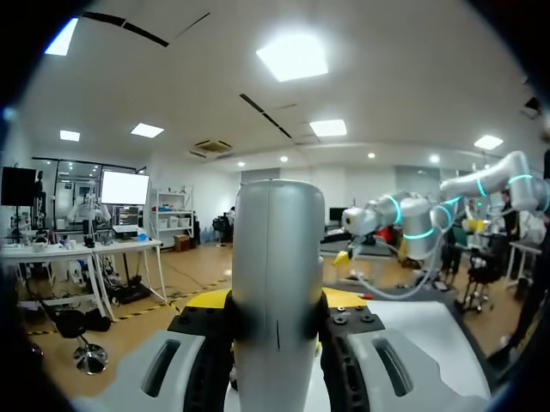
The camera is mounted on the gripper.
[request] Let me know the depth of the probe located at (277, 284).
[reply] 7.5cm.
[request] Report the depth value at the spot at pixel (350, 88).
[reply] 182.2cm, roughly.
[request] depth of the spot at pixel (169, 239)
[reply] Depth: 403.7cm.
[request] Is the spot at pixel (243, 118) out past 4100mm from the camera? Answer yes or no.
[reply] No
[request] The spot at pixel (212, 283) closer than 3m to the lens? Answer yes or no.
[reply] Yes
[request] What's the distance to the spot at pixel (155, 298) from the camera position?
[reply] That's 163.9cm.
